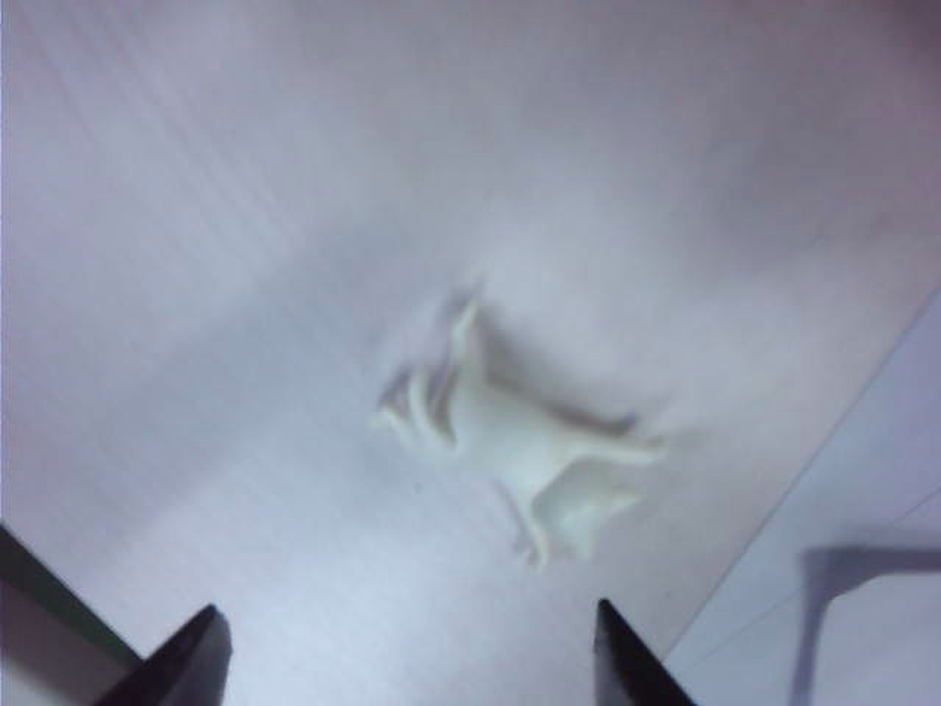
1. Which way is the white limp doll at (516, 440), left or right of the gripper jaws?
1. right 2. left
1
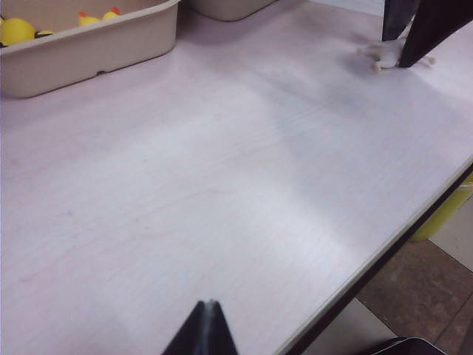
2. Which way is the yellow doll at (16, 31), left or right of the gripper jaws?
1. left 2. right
1
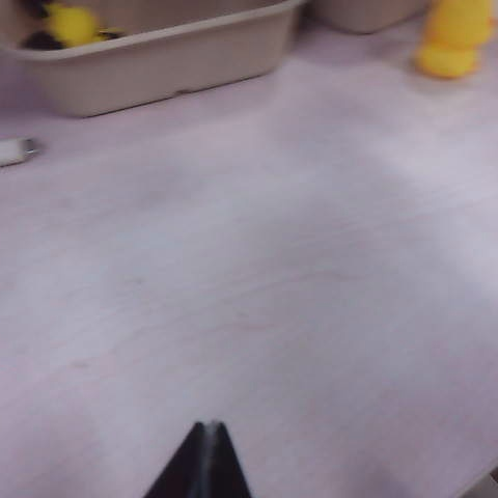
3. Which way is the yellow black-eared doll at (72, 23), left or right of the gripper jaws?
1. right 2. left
2
